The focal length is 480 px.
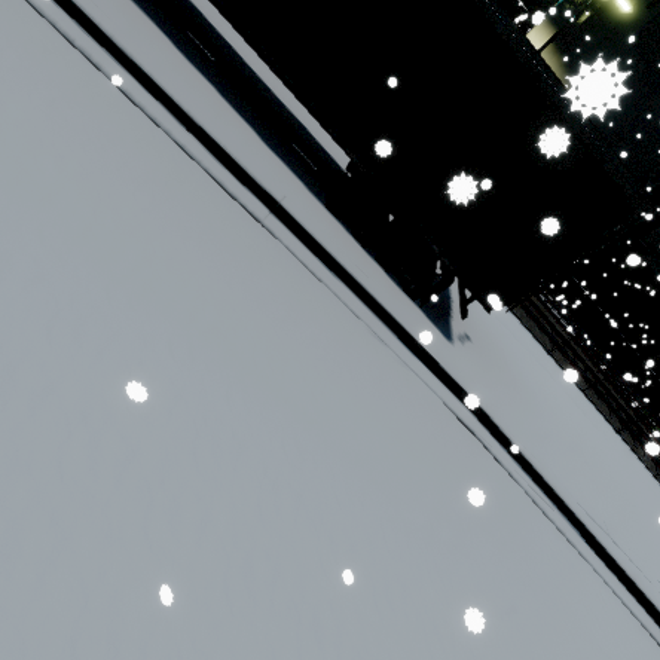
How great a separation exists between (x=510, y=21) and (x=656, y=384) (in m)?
30.6

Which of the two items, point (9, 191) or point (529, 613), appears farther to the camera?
point (529, 613)

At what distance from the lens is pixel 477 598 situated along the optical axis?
16.3 feet

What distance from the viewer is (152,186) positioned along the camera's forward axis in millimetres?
4980

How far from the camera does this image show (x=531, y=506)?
740 centimetres

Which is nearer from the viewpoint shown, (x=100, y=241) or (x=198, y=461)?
(x=198, y=461)

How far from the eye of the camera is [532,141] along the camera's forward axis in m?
6.71

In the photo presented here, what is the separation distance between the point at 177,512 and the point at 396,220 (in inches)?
243

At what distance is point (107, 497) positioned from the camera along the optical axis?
284cm

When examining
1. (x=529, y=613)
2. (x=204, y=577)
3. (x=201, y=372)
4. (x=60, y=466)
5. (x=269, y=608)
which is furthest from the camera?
(x=529, y=613)

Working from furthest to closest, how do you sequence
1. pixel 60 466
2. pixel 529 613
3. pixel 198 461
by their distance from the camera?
pixel 529 613, pixel 198 461, pixel 60 466

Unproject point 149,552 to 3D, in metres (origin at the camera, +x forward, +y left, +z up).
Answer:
(2.84, 1.04, -1.27)

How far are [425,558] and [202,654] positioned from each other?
8.49 ft

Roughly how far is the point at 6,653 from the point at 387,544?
3007 mm

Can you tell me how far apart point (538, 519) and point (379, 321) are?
3.82 metres

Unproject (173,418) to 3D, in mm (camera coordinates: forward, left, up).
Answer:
(3487, 1128, -626)

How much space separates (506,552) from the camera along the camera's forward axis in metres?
5.96

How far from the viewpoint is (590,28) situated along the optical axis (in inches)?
856

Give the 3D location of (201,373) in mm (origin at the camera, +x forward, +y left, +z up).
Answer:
(3949, 1053, -348)

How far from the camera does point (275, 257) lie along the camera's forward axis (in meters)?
6.08

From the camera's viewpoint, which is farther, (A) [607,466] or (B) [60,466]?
(A) [607,466]

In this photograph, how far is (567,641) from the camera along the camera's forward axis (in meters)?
5.77

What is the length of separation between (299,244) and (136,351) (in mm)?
3524
